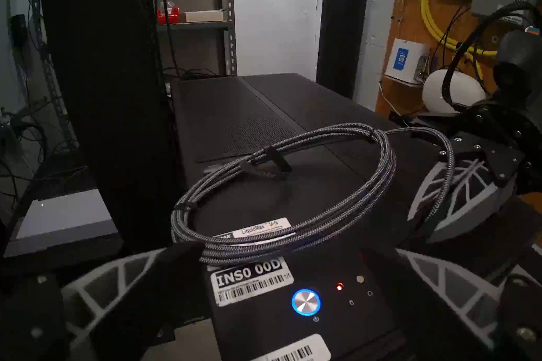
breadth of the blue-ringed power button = 0.017 m
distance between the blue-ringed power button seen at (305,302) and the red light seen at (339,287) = 0.026 m
